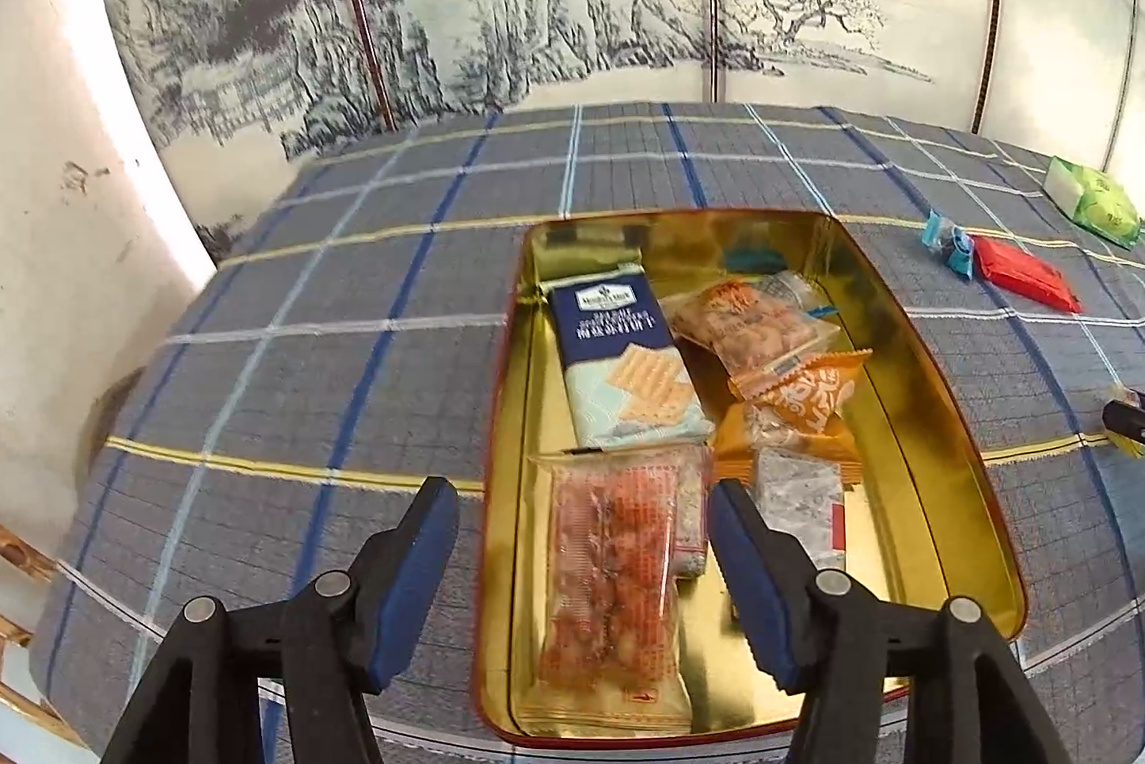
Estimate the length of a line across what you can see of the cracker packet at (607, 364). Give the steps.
Real span ≈ 5.4 cm
Edges: (564, 374), (677, 348)
Span in the image = √((677 − 564)² + (374 − 348)²) = 116 px
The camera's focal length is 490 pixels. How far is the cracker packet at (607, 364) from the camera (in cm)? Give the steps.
Depth = focal length × real span ÷ span in the image = 490 × 5.4 ÷ 116 = 22.8 cm
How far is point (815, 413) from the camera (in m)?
0.182
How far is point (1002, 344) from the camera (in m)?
0.230
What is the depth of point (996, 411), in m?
0.199
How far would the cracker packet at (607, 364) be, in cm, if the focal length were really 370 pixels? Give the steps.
Depth = focal length × real span ÷ span in the image = 370 × 5.4 ÷ 116 = 17.2 cm
